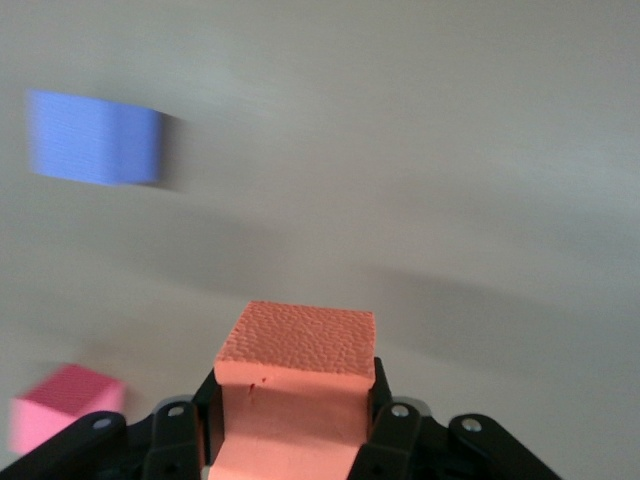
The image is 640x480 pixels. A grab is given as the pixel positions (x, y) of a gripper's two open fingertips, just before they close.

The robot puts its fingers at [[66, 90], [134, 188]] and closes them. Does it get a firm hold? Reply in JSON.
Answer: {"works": true}

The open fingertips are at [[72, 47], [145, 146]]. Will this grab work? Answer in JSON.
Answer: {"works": false, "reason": "slips"}

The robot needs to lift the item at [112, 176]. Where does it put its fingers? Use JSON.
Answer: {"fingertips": [[71, 87], [130, 190]]}

